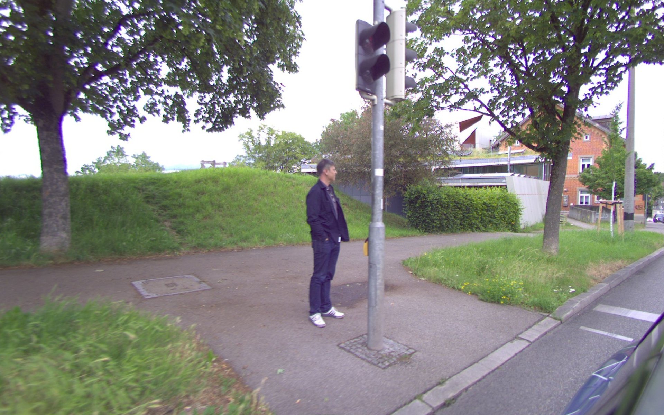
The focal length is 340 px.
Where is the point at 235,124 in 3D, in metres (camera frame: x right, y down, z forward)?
(-2.55, -2.10, 9.50)

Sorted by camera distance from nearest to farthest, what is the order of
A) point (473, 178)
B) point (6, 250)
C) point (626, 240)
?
point (6, 250)
point (626, 240)
point (473, 178)

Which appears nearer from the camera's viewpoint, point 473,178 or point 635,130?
point 635,130

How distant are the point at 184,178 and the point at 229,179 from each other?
151 cm

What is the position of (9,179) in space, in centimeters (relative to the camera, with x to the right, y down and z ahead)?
(-770, -55, 831)

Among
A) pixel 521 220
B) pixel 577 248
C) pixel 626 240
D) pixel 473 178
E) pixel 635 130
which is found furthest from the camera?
pixel 473 178

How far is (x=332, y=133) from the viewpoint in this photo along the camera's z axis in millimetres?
16931

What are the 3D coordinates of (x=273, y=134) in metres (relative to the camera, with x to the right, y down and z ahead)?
(-8.36, -10.38, 53.22)

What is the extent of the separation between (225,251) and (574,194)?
41.4 metres

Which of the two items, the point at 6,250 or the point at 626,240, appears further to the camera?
the point at 626,240

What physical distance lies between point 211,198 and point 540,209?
2268cm

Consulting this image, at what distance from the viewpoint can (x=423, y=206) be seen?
45.0ft

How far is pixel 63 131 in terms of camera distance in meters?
6.59

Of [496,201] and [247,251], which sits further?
[496,201]

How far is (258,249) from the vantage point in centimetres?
817

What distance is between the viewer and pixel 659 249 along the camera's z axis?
36.1 ft

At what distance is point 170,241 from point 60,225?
6.40 feet

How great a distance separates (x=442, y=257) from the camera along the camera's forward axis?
7463mm

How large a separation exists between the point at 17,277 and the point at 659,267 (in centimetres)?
1310

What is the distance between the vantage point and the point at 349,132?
53.9 feet

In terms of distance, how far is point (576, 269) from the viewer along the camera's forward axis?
697cm

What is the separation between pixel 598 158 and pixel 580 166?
7.63 m

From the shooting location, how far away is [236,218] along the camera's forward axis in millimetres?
10140
